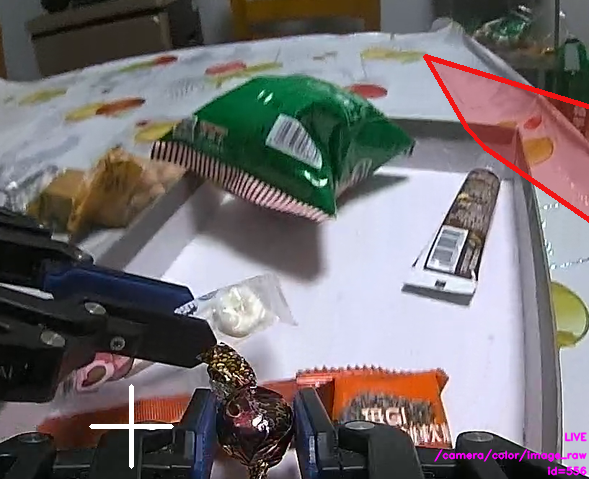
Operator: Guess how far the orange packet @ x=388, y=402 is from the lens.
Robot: 6.7 in
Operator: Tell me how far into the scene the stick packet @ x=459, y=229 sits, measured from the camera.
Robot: 10.7 in
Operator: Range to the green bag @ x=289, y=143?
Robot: 10.7 in
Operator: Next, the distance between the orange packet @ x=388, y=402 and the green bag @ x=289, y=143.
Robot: 5.9 in
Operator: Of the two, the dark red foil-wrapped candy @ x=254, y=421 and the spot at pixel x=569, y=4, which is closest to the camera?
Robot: the dark red foil-wrapped candy @ x=254, y=421
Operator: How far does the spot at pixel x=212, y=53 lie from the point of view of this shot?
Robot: 30.8 in
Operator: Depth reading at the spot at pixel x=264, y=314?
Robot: 8.1 in
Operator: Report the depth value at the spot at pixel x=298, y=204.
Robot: 10.7 in
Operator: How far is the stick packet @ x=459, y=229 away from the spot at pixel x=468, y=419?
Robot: 4.5 in
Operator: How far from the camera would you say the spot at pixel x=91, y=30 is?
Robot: 49.2 in
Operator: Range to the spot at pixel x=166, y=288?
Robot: 7.6 in
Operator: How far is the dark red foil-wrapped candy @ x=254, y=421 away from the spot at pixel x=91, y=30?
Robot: 53.8 in
